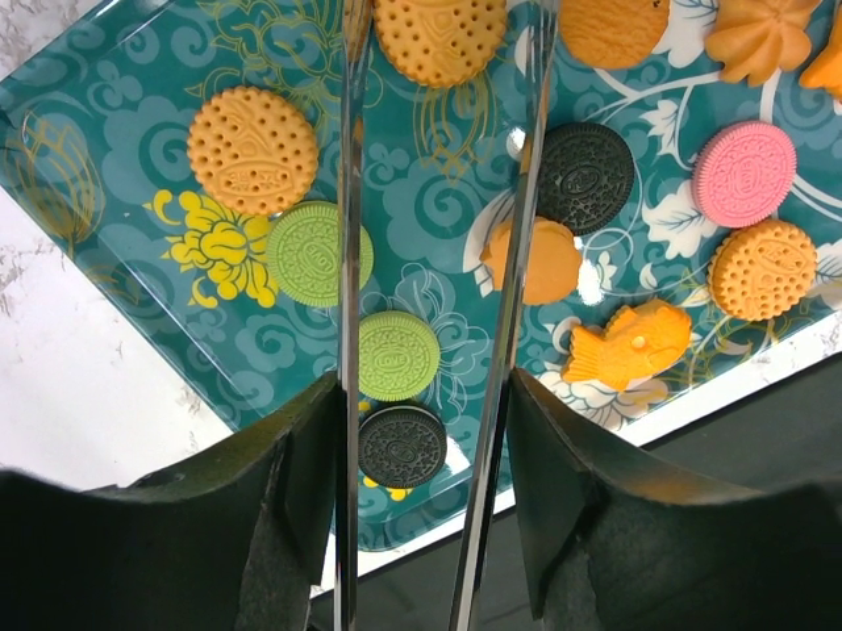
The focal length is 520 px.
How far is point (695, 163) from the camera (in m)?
0.221
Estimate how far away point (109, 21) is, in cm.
18.0
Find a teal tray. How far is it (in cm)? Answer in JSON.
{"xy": [100, 108], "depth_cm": 19.6}
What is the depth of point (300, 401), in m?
0.116
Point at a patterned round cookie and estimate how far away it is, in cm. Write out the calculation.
Location: (253, 147)
Endpoints: (193, 121), (312, 180)
Size in pixels = √((312 - 193)² + (180 - 121)²) = 133 px
True size ≈ 4.7 cm
Depth = focal length × true size / size in pixels = 520 × 4.7 / 133 = 18.4 cm
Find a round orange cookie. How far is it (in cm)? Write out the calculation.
Location: (761, 275)
Endpoints: (711, 290), (814, 251)
Size in pixels = √((814 - 711)² + (290 - 251)²) = 110 px
True size ≈ 4.8 cm
Depth = focal length × true size / size in pixels = 520 × 4.8 / 110 = 22.7 cm
